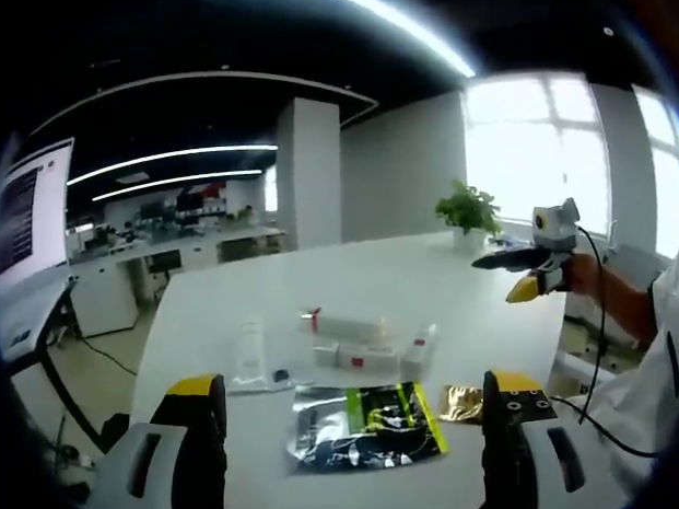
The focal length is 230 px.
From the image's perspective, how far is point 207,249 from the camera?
2125 mm

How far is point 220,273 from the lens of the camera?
816 mm

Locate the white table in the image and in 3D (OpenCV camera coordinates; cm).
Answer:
(317, 268), at (-7.8, 5.1, 82.8)

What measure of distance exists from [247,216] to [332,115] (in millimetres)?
2539

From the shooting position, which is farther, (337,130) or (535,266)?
(337,130)

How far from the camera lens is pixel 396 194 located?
313.2 centimetres

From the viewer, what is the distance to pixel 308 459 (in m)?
0.15

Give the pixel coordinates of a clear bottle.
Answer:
(249,350)

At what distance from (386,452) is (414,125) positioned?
10.857 ft

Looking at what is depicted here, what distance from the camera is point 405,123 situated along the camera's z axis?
109.01 inches

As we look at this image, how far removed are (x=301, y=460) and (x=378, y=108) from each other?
3.87 meters

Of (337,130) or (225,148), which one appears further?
(225,148)

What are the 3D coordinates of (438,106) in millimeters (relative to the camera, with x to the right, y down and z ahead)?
(1229, -1910, 2317)

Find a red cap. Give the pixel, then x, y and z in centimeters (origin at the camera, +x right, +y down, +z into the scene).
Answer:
[315,320], at (-4.4, 11.7, 40.1)

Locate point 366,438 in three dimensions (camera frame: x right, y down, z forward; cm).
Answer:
(2.5, 17.6, 17.1)

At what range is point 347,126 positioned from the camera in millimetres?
3683

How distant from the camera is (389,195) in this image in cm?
322.7

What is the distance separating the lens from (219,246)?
2.30 metres

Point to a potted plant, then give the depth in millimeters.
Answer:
[467,210], 995 millimeters

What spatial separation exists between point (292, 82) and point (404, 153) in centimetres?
176.8

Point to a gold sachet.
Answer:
(461, 402)

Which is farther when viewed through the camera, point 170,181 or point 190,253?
point 170,181
